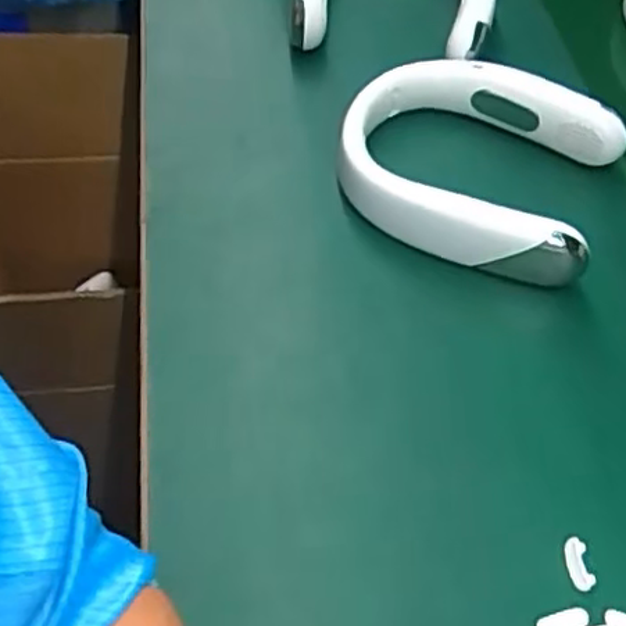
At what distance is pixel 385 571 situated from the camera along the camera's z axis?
0.48m

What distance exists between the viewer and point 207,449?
50.9cm

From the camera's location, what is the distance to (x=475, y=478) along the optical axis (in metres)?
0.51

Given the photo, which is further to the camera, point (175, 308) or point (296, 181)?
point (296, 181)

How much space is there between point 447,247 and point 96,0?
0.83m

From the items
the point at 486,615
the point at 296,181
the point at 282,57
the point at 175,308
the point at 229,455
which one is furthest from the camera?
the point at 282,57

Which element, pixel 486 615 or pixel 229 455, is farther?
pixel 229 455

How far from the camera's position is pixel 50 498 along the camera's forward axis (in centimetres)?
34.1

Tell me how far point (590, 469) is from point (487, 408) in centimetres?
7.0

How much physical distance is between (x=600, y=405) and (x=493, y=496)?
0.326 ft

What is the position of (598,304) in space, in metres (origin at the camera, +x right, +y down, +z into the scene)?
(0.202, -0.006, 0.583)

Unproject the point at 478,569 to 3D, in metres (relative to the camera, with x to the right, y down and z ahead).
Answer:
(0.091, 0.139, 0.473)

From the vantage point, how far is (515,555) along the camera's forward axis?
47.8 cm

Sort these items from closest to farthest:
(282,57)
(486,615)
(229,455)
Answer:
(486,615)
(229,455)
(282,57)

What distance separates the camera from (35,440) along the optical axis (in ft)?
1.14

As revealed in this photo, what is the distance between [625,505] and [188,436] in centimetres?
25.8

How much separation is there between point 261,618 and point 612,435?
235 millimetres

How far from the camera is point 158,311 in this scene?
0.56m

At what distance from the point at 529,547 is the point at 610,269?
8.71 inches

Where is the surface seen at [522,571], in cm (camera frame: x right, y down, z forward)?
(11.6, 14.0, 47.3)

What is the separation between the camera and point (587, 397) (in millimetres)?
541

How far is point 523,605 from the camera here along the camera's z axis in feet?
1.51

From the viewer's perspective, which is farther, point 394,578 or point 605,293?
point 605,293
